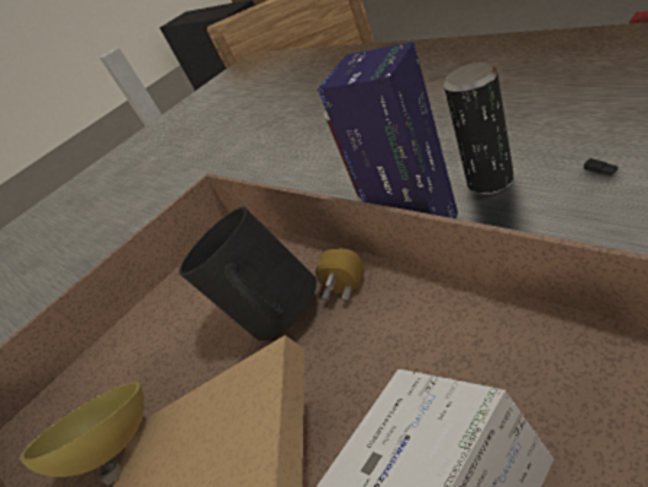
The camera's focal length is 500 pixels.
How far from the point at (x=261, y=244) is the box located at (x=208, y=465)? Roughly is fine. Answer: 8 inches.
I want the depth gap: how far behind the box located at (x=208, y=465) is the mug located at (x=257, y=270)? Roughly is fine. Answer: 4 inches.
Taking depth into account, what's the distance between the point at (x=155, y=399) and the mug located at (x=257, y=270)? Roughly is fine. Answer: 7 inches.
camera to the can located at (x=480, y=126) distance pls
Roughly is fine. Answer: 20 inches.
